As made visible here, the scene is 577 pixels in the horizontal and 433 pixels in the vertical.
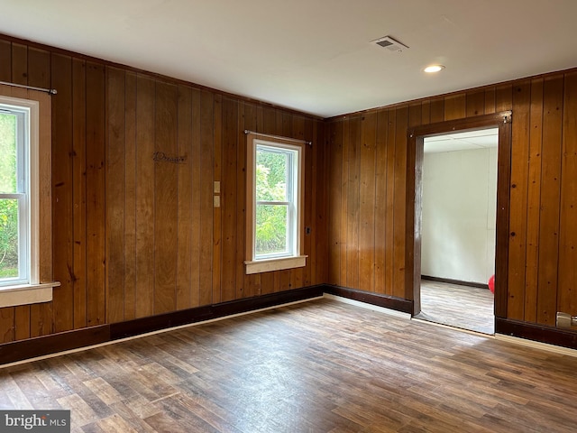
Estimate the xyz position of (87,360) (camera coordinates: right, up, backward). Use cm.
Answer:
(-167, -119, -319)

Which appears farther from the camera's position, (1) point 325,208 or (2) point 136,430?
(1) point 325,208

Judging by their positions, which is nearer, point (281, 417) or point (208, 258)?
point (281, 417)

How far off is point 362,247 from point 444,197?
2.80 m

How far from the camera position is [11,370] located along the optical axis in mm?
2949

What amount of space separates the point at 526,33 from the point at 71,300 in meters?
4.15

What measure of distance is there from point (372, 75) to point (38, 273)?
343 centimetres

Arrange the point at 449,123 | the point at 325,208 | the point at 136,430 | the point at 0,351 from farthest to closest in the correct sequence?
1. the point at 325,208
2. the point at 449,123
3. the point at 0,351
4. the point at 136,430

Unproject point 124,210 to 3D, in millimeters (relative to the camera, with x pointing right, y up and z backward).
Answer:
(-1547, 55, -3643)

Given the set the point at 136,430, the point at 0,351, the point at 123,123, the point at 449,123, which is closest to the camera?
the point at 136,430

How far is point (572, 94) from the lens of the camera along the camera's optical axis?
11.4 ft

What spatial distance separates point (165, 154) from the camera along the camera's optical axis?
154 inches

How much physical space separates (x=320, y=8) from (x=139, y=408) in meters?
2.80

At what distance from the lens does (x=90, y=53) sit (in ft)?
10.7

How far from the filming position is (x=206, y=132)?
423 cm

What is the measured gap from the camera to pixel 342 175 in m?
5.44

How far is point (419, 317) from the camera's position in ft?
15.0

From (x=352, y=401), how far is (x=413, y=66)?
280cm

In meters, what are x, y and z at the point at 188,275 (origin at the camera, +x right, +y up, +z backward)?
(-1.07, -0.63, -4.12)

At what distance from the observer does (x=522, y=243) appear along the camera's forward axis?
377 cm

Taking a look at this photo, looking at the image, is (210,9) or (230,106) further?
(230,106)

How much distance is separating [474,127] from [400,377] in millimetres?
2691

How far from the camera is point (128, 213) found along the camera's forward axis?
367 cm
